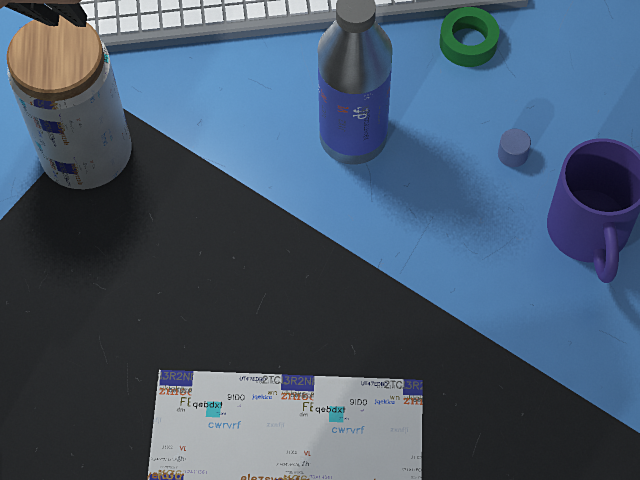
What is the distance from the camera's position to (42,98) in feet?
3.406

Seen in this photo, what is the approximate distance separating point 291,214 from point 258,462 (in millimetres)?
218

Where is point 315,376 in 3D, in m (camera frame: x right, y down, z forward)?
(-0.004, 0.108, 1.085)

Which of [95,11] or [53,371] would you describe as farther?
[95,11]

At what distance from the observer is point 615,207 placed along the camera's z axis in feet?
3.760

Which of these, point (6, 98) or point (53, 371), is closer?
point (53, 371)

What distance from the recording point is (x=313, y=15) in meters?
1.226

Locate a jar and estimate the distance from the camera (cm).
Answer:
[69, 102], 104.4 cm

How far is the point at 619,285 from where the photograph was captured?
1.118m

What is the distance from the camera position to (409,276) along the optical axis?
3.688 ft

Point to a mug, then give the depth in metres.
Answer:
(600, 188), 1.147 metres

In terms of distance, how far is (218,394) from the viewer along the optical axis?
1.079 m

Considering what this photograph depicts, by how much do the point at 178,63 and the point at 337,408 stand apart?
1.165 feet

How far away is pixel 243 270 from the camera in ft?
3.700

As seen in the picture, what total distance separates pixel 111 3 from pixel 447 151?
1.090 ft

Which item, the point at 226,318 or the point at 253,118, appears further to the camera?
the point at 253,118

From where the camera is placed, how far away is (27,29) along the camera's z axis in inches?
41.51

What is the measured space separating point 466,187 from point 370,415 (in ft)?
0.724

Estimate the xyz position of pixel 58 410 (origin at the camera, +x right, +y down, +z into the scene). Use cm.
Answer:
(-20.6, 13.4, 107.5)
